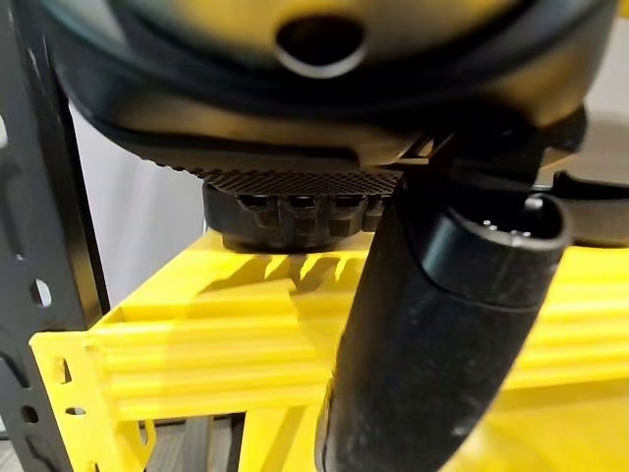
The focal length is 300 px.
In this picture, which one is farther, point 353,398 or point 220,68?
point 353,398

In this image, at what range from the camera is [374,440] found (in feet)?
0.26

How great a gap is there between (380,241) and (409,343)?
26mm

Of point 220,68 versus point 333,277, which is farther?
point 333,277

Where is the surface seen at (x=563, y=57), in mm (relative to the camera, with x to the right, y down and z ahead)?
(34, -28, 43)

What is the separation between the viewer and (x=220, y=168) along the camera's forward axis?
69 millimetres

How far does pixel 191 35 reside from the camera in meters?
0.04

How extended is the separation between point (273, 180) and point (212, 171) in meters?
0.02

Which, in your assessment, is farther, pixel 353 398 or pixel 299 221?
pixel 299 221

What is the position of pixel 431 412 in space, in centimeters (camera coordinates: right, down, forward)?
(2.5, 4.1, 7.3)

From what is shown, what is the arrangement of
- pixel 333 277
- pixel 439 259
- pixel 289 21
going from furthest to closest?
pixel 333 277 > pixel 439 259 > pixel 289 21

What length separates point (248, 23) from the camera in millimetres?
39

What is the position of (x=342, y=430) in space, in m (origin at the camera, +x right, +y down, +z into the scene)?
(0.004, 0.053, 0.087)

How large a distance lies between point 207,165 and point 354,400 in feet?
0.23

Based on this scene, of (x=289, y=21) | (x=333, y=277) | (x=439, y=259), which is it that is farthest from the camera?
(x=333, y=277)

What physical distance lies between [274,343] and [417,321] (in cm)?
8.3

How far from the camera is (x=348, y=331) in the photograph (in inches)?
3.40

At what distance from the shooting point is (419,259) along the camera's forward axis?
0.06 metres

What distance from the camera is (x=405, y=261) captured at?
66mm

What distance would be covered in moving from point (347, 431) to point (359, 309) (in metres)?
0.04

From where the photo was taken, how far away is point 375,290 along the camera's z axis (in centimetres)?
7.4

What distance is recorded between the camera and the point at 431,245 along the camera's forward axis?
61 millimetres

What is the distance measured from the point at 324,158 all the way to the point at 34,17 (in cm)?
13.6
